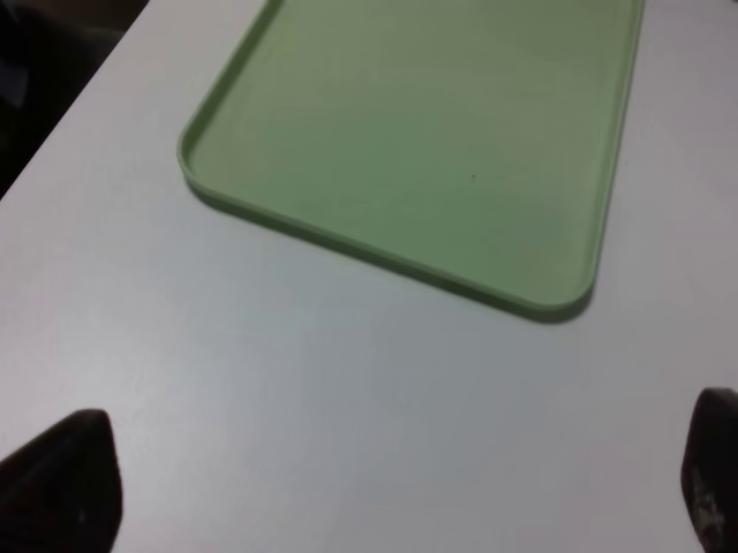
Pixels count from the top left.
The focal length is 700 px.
- Which is the more faraway one, the tray at (439, 126) or the surface at (70, 207)?
= tray at (439, 126)
- So how far away from us is the surface at (462, 129) in this picture (inches)? Digits only.
= 18.3
- Could you estimate how far the surface at (442, 471) is from the camera (inches)? Digits only.
= 13.8
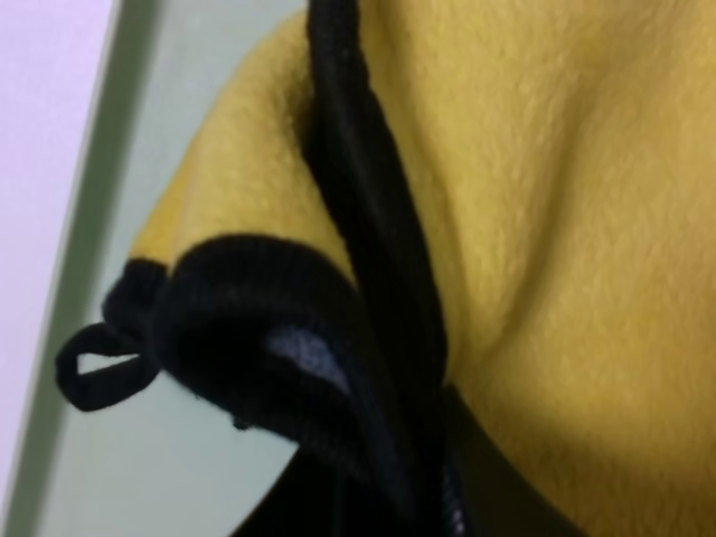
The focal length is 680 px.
- Which is the more faraway one, the surface at (578, 245) or the towel at (364, 190)?
= surface at (578, 245)
- So how far away from us is the surface at (76, 276) in this picture (inches)? Digits only.
= 8.2
- Could you estimate how far the surface at (214, 425) is from the camera (inches)? Digits only.
= 8.1
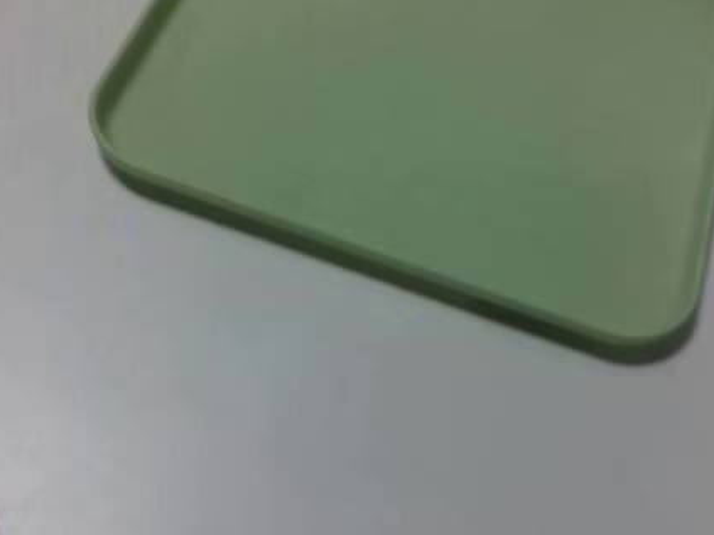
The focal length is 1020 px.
- Which is the more faraway one, the surface at (697, 498) or the surface at (267, 98)?
= surface at (267, 98)
- So how far away from us is the tray at (454, 78) in this picture (inches)? Digits only.
= 18.3
- Could you estimate how far the surface at (277, 443) is from the camera (inches)? Digits only.
= 14.5
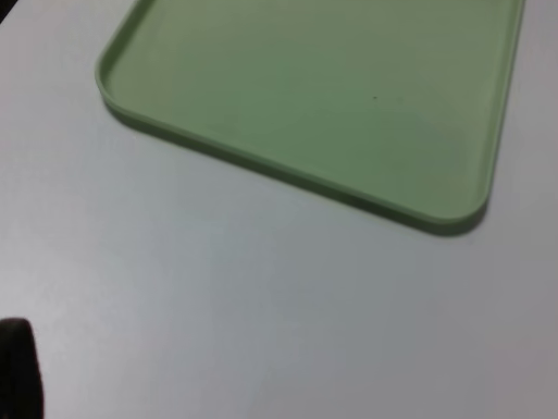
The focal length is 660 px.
- Which is the more faraway one, the tray at (343, 50) or the surface at (201, 237)?
= tray at (343, 50)
- So how far away from us is the surface at (388, 385) in this picture (inches)? Digits only.
= 14.0
- Could you estimate how far the surface at (441, 244) is from the camera (inches)? Digits only.
= 15.7
